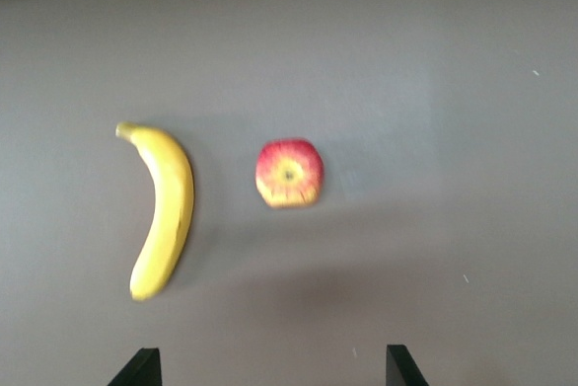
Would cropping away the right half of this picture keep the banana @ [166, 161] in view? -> yes
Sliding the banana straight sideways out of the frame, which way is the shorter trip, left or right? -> left
